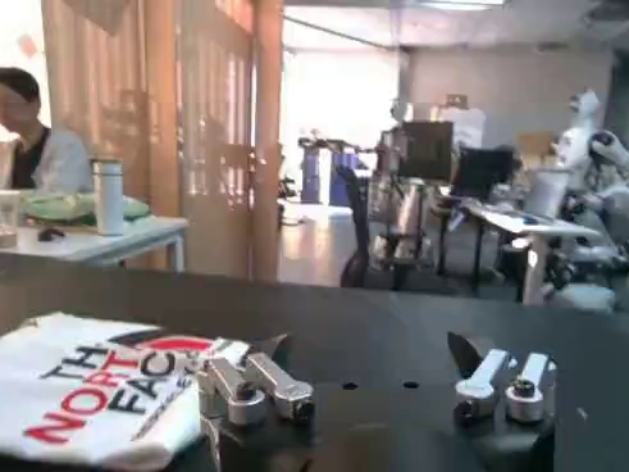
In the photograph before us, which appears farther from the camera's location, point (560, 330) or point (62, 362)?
point (560, 330)

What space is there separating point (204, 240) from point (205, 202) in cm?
23.2

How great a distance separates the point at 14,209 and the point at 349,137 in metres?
5.041

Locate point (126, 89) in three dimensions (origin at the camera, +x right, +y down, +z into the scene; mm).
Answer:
(-1130, -885, 2629)

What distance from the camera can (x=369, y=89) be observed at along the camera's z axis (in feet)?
18.364

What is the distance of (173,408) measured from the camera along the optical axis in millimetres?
371

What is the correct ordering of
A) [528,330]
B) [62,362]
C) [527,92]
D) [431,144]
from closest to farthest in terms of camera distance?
[62,362] < [528,330] < [431,144] < [527,92]

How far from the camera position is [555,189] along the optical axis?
1.844 meters

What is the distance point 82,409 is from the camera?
0.370 m

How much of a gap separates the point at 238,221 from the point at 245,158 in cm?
40.3

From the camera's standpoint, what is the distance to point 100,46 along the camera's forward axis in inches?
98.28

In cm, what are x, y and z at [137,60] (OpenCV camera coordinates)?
(-107.2, -106.6, 265.1)

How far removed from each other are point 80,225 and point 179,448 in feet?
3.506

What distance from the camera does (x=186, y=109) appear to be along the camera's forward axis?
234.9cm

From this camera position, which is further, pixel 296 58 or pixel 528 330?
pixel 296 58

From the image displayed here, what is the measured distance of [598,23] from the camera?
16.408 feet

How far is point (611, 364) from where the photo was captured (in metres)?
0.519

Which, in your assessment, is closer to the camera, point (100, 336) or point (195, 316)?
point (100, 336)

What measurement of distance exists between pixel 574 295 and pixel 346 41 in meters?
4.373

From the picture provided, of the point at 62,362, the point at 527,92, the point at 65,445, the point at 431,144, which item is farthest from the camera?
the point at 527,92

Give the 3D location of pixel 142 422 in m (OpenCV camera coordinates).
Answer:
(-0.140, 0.153, 0.352)

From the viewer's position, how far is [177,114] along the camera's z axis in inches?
92.15

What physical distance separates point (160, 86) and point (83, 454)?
2523 millimetres
